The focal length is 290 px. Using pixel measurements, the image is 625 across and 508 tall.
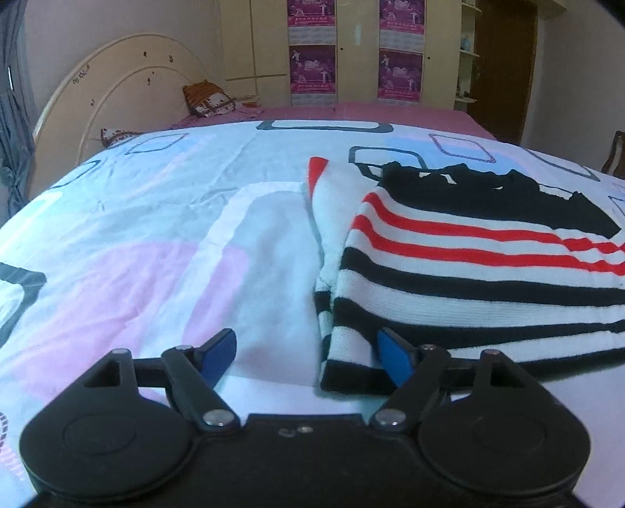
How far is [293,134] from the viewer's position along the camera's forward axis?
17.85 inches

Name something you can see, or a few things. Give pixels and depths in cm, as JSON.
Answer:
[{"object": "curved headboard", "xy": [117, 98], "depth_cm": 92.3}, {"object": "small knitted sweater", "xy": [469, 274], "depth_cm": 18.5}, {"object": "pillow", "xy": [207, 98], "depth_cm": 157.5}, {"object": "bed cover", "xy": [156, 254], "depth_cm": 22.3}]

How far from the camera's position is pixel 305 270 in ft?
0.678

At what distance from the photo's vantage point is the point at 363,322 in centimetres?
15.2

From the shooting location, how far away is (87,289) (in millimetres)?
191

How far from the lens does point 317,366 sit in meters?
0.149

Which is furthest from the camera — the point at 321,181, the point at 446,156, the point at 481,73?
the point at 481,73

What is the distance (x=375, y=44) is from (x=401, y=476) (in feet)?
8.744

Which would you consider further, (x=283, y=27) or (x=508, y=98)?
(x=508, y=98)

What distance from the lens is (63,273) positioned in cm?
20.1

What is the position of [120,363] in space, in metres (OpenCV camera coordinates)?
(-0.060, 0.031, 0.076)

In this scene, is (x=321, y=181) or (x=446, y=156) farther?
(x=446, y=156)

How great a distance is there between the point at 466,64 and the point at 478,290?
10.439 feet

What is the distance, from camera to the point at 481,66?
208.1 cm

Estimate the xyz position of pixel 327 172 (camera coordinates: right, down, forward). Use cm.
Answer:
(2.0, -9.3, 27.8)

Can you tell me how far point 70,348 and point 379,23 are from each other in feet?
8.808

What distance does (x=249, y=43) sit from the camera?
6.208 feet

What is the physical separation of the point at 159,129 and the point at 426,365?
1.647 metres
